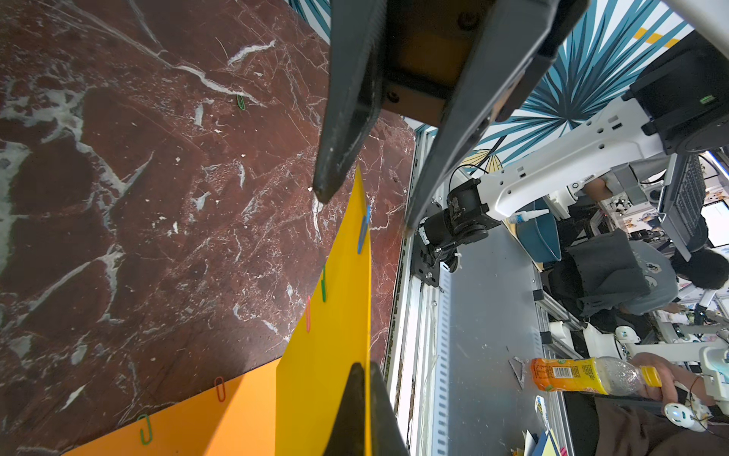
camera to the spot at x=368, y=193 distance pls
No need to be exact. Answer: 48 centimeters
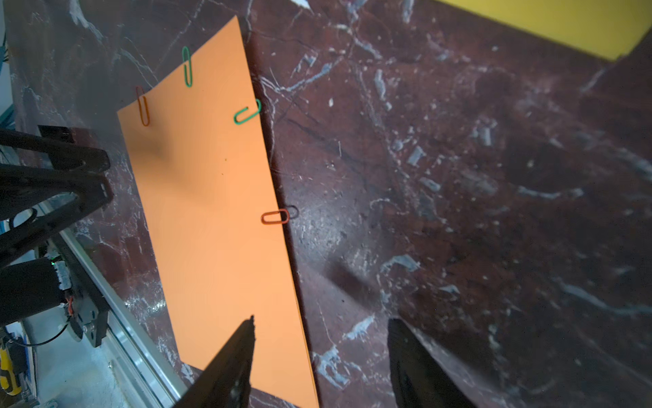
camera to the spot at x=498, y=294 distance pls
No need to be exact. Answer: 9 centimeters
